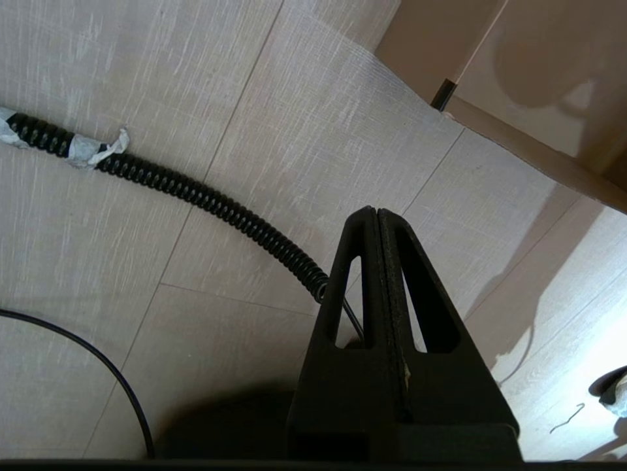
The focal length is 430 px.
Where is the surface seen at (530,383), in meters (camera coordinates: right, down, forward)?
(0.390, 0.267, 0.737)

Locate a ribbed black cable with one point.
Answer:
(182,190)

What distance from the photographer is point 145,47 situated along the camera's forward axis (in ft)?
1.02

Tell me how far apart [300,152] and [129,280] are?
0.21 meters

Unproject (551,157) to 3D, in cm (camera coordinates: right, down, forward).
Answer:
(20.5, -6.7, 35.4)

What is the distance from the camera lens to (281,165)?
1.257 ft

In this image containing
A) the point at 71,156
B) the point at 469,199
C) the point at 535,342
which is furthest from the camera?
the point at 535,342

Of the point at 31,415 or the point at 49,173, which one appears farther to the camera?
the point at 31,415

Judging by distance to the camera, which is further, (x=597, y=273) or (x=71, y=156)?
(x=597, y=273)

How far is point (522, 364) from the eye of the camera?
689mm

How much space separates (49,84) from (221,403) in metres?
0.42

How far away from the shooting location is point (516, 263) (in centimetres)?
52.8

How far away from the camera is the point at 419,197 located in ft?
1.42

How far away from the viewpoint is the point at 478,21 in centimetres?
23.3

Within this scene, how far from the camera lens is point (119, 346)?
47.2 centimetres

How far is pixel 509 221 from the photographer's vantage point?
0.48m

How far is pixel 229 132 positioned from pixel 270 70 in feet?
0.20

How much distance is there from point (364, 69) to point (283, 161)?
104mm
